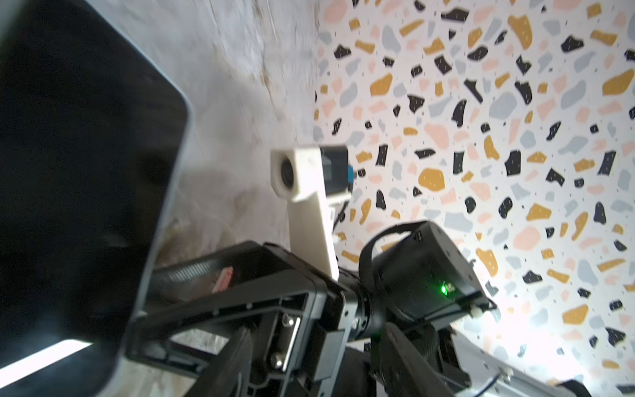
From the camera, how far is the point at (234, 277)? 16 cm from the camera.
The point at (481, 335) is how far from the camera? 59 cm from the camera.
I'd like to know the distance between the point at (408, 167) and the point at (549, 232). My estimate is 36 cm.
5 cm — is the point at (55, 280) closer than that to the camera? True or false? False
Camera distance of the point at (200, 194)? The point at (200, 194) sits about 17 cm away.
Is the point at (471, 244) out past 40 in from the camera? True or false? False
